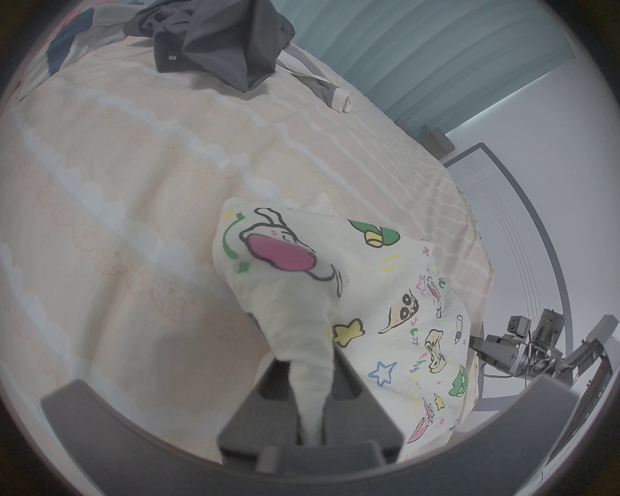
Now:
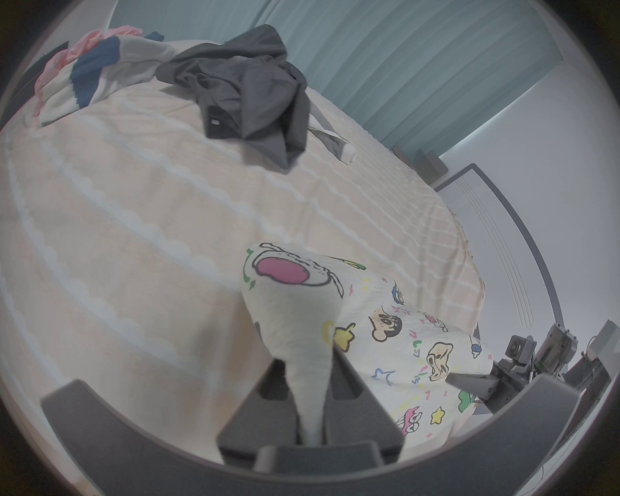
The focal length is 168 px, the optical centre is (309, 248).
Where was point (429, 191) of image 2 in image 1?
[436, 163]
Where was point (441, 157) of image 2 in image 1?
[447, 134]
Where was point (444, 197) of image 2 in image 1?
[451, 173]
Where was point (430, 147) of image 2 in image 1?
[436, 124]
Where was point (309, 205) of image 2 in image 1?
[273, 132]
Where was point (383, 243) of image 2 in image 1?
[383, 199]
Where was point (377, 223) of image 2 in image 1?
[376, 176]
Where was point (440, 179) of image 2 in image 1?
[447, 156]
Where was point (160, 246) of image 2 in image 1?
[59, 177]
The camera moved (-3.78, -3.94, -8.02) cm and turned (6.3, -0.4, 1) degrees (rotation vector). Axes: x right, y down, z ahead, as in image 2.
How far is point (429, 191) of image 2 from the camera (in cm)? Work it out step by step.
Match in image 1: (436, 163)
Lens distortion: too large to triangulate
Depth ≈ 71.2 cm
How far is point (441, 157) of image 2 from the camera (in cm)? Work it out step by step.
Match in image 1: (447, 134)
Lens distortion: too large to triangulate
Depth ≈ 116.1 cm
